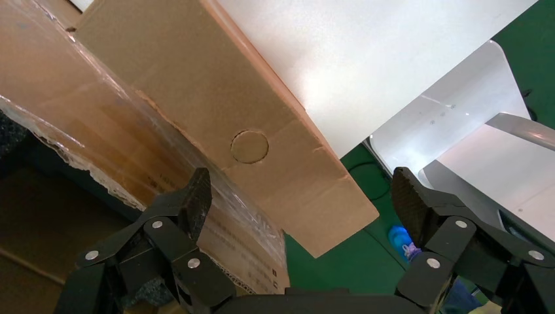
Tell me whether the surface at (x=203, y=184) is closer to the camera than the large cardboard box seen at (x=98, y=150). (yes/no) yes
